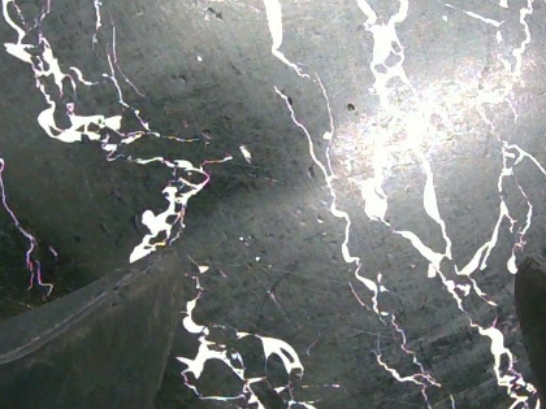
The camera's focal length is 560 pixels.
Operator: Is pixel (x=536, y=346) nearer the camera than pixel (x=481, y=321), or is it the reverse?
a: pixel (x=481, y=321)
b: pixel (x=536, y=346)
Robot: b
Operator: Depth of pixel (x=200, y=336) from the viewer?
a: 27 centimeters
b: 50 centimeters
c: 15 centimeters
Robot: a
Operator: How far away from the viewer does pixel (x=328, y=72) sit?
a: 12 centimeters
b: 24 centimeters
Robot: b
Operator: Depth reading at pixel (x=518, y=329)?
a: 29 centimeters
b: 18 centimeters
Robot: a
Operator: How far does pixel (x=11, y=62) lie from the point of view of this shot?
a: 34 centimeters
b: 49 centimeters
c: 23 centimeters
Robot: c
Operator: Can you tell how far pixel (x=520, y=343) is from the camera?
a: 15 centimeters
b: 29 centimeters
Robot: b
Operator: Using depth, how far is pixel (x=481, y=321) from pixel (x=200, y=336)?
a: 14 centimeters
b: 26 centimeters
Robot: a
